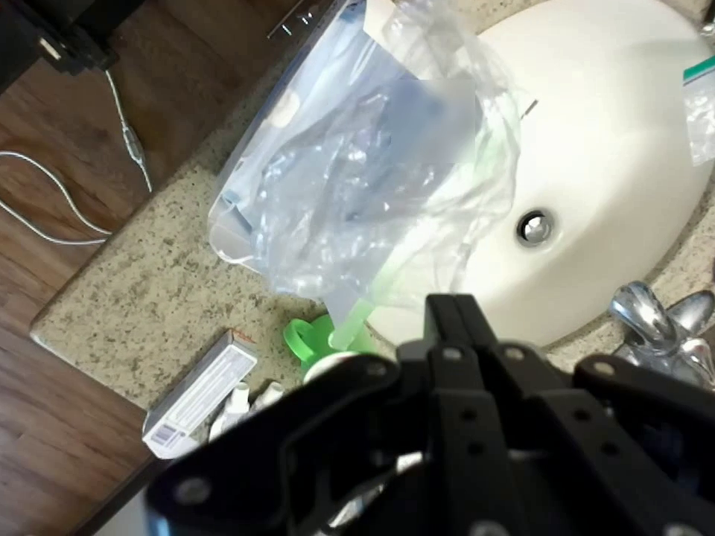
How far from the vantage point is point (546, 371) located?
12.2 centimetres

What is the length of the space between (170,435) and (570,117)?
51.0 cm

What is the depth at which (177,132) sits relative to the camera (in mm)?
1230

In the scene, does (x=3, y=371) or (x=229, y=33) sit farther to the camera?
(x=3, y=371)

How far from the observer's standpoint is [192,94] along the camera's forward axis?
1205 mm

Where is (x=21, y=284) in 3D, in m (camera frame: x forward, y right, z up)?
(1.296, -0.802, -0.040)

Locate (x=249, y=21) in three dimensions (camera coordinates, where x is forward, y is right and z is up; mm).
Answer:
(1164, -232, 527)

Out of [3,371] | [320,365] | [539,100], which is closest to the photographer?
[320,365]

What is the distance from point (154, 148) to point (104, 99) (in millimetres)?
140

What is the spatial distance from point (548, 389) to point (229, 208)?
13.57 inches

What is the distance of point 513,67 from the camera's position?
49.5 centimetres

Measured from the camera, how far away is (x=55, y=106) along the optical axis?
3.785ft

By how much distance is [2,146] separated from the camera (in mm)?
1166

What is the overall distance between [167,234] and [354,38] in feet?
0.811

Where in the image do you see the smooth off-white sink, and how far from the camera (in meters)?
[599, 133], 0.552 meters

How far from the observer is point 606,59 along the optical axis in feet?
1.686

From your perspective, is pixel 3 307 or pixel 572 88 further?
pixel 3 307

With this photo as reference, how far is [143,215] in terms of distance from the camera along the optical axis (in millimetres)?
480
